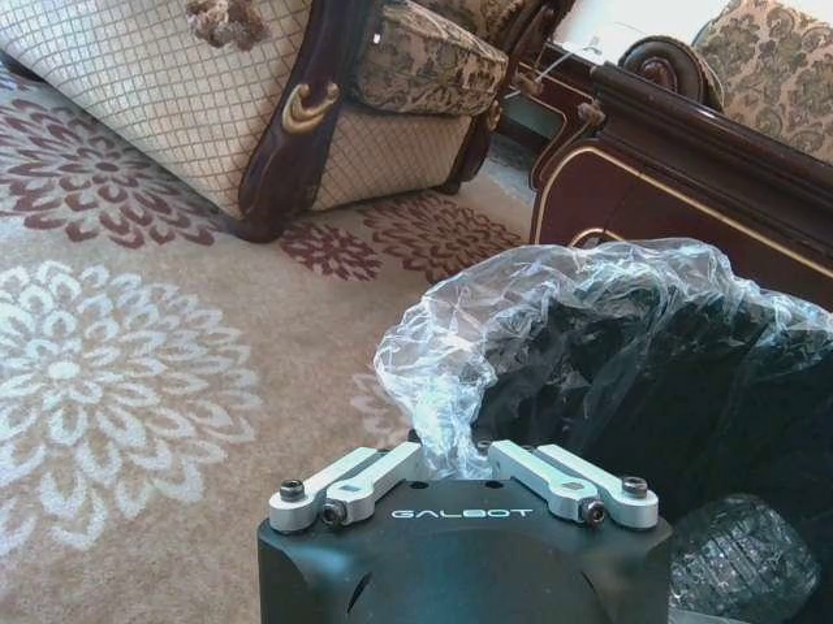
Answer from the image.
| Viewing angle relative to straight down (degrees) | 60 |
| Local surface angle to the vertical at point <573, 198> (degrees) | 2 |
